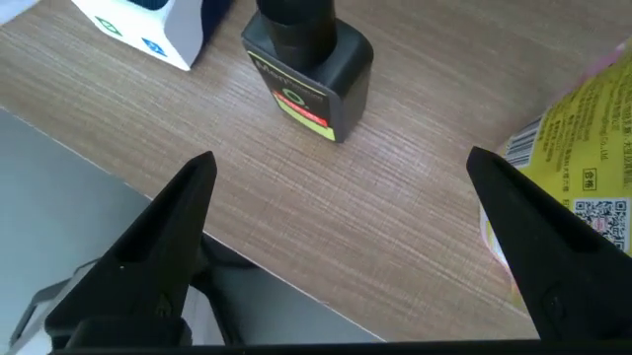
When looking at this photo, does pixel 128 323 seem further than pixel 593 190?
No

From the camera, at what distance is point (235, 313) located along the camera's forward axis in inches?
35.07

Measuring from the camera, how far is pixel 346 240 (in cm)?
24.8

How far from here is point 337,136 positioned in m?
0.234

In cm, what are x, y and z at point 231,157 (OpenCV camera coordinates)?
(-6.8, -1.6, 26.4)

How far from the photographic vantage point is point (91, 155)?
27.3 centimetres

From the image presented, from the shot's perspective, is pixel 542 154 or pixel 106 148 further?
pixel 106 148

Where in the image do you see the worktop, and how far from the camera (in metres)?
(395, 217), 0.249 metres

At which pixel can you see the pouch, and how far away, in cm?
[583, 148], 16.4 cm

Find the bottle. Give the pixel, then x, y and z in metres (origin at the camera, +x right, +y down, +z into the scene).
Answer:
[308, 69], at (-0.003, -0.053, 0.161)

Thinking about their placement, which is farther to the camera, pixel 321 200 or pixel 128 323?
pixel 321 200

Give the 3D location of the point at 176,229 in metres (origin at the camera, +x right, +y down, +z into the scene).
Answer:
(-0.037, 0.014, 0.087)

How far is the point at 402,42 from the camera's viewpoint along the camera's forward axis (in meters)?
0.268

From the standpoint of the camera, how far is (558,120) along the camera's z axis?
19.1 cm

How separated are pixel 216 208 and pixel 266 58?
5.33 inches

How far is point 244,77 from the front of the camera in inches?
10.76

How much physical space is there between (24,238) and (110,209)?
0.292m

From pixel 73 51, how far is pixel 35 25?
0.049m

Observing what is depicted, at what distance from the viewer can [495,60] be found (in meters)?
0.261

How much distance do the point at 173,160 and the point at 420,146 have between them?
0.200m
